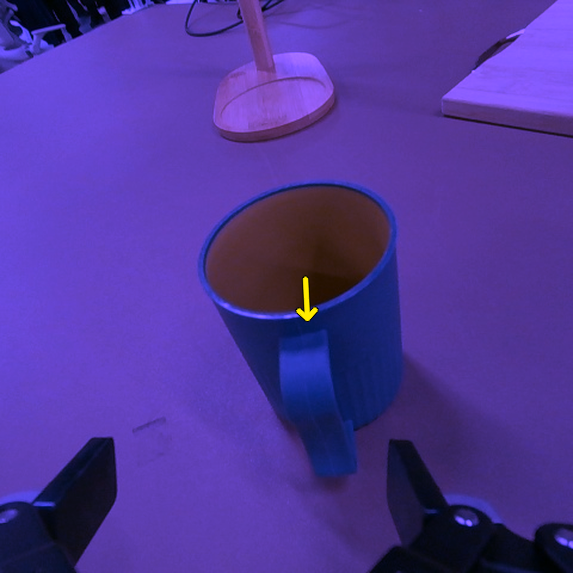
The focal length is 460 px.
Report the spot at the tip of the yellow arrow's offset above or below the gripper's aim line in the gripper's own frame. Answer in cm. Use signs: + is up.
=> 5.3
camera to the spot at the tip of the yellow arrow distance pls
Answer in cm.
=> 16.1
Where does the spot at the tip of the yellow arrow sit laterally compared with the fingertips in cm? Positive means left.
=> -2.0
